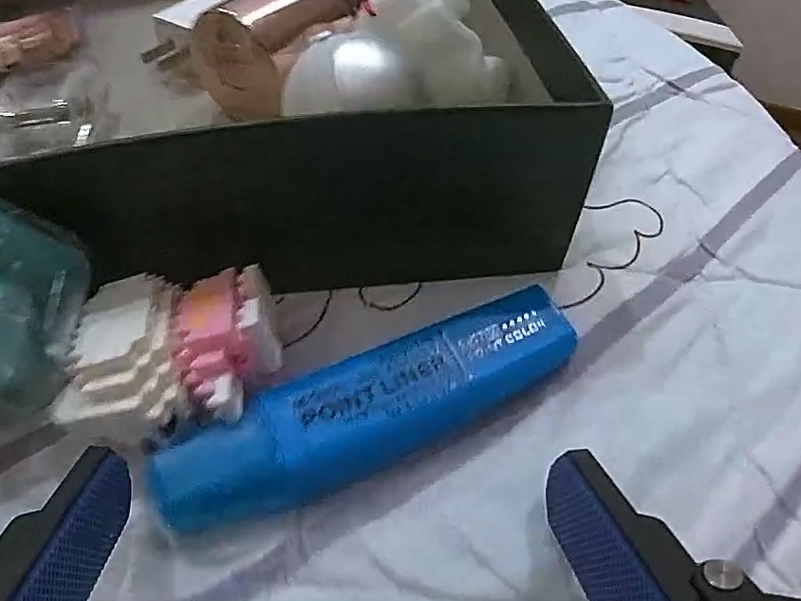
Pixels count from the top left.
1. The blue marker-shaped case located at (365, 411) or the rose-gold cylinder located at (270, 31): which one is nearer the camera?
The blue marker-shaped case.
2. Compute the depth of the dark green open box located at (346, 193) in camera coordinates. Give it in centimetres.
About 12.9 centimetres.
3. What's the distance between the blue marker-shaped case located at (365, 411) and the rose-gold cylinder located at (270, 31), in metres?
About 0.120 metres.
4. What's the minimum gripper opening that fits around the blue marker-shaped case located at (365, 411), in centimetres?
About 2.6 centimetres.
